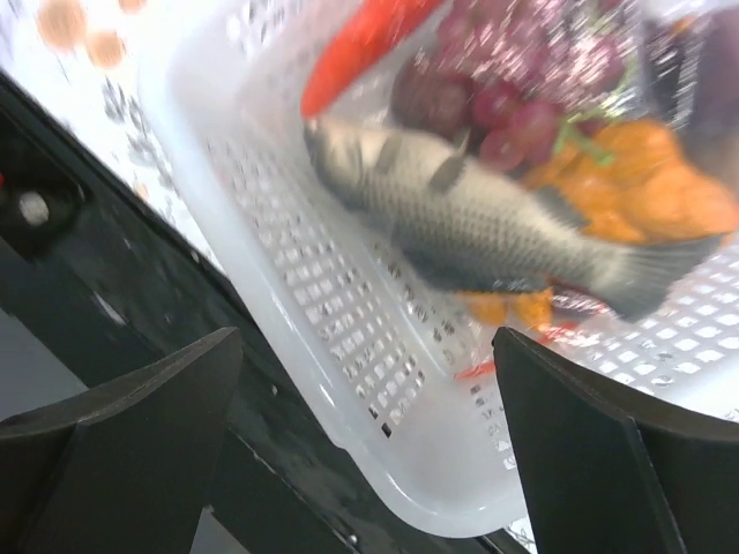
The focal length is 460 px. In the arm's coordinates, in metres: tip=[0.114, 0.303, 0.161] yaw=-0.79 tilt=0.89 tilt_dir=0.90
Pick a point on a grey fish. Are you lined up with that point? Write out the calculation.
Grey fish: pixel (476, 233)
Where the gripper would land, going straight down: (402, 314)
Gap right in the picture ~ 0.041 m
Gap up in the picture ~ 0.043 m
Picture right, in the arm's axes = (cos(yaw), sin(yaw)) = (cos(-0.79), sin(-0.79)) = (0.704, -0.710)
Picture up, in the arm's axes = (-sin(yaw), cos(yaw)) = (0.710, 0.704)
Move = gap right * picture right + gap up * picture up = 0.041 * (0.704, -0.710) + 0.043 * (0.710, 0.704) = (0.059, 0.001) m
Goal = tip + move = (0.114, 0.303) + (0.059, 0.001) = (0.173, 0.304) m
Distance to move = sqrt(0.059**2 + 0.001**2) = 0.059 m
Lined up (within 0.02 m)? 0.059 >= 0.02, so no
